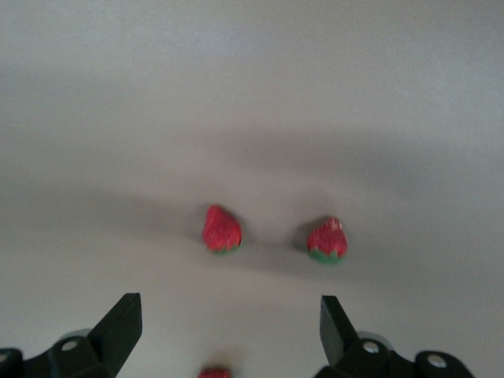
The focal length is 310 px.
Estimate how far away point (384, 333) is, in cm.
29.1
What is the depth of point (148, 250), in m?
0.261
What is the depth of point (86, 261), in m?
0.265
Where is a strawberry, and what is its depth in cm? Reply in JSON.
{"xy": [326, 243], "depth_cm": 23.4}
